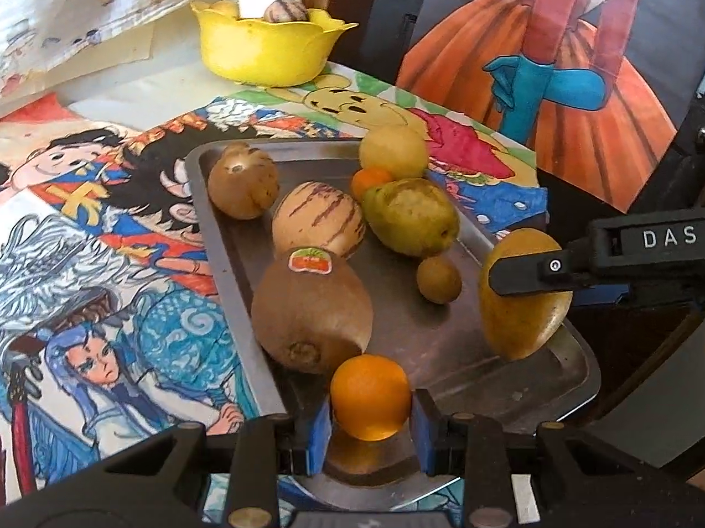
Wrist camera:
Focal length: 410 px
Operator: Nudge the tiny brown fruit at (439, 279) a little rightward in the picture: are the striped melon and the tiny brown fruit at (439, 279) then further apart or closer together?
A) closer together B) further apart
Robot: B
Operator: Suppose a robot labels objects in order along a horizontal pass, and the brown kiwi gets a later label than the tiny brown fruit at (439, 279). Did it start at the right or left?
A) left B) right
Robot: B
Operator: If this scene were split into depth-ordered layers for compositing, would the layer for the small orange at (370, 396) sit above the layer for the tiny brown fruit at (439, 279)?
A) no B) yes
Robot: B
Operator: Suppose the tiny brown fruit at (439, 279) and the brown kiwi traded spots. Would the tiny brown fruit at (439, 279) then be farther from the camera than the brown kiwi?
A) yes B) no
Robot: B
